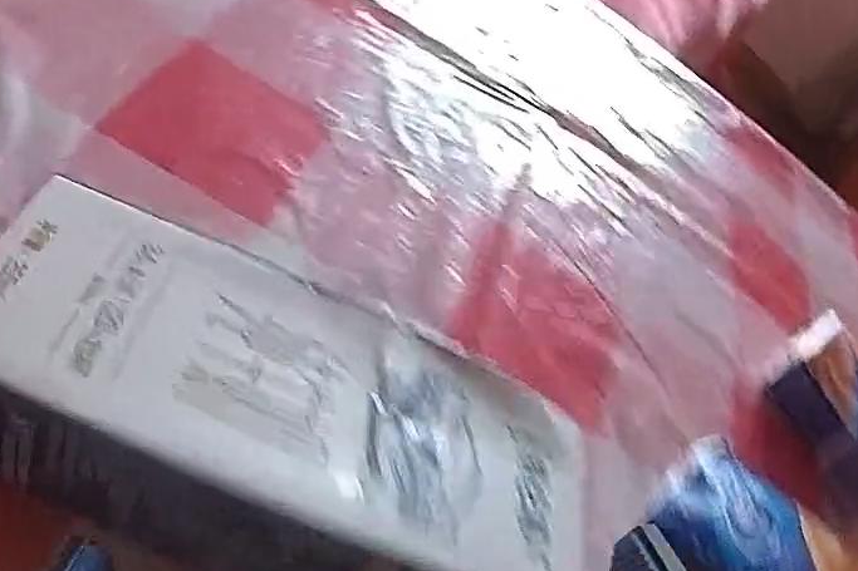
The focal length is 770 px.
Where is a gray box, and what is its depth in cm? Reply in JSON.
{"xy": [246, 400], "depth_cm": 13.3}
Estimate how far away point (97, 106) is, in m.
0.200
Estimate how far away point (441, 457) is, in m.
0.146
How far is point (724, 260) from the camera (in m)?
0.302
